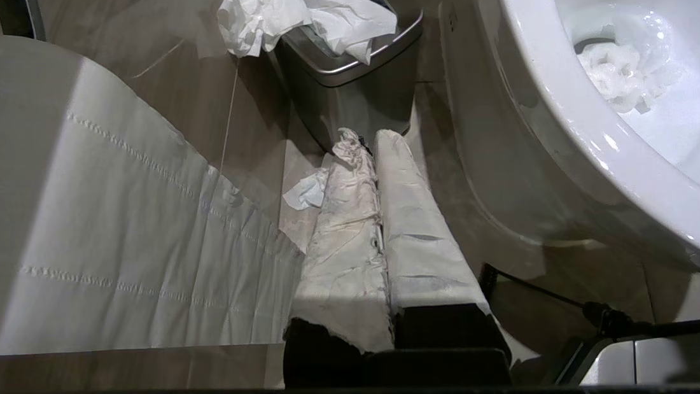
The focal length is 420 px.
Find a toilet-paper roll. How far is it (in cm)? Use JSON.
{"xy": [51, 191], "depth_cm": 12.3}
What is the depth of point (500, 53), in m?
0.399
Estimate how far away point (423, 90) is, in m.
0.786
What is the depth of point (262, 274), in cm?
32.0
